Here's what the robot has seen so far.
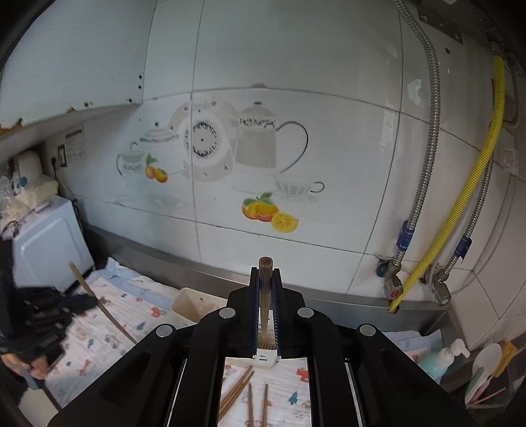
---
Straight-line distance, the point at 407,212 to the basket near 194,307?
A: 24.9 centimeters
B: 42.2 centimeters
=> B
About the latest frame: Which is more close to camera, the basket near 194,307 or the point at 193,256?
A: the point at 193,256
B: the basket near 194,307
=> B
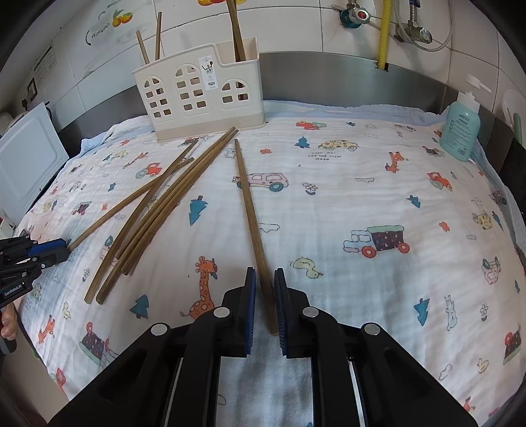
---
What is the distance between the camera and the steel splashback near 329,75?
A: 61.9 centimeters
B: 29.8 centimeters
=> B
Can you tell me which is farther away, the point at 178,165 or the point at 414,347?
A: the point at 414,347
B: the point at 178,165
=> B
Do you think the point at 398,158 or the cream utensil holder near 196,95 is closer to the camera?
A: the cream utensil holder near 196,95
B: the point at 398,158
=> B
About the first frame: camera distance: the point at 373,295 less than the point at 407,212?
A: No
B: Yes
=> A
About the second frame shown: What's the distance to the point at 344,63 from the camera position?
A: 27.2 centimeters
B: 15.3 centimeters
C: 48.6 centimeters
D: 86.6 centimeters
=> A
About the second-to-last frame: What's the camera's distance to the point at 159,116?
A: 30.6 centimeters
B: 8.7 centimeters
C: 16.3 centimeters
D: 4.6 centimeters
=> A
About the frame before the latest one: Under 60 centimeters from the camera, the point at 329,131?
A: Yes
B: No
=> A
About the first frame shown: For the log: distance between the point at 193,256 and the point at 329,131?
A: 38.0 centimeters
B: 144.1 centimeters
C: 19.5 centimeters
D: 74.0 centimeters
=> A
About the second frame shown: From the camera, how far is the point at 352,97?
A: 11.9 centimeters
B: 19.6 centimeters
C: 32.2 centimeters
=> C
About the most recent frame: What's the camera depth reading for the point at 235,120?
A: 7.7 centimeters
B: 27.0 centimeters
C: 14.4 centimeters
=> B
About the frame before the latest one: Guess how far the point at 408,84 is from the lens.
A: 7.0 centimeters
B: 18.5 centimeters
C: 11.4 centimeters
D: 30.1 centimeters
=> B
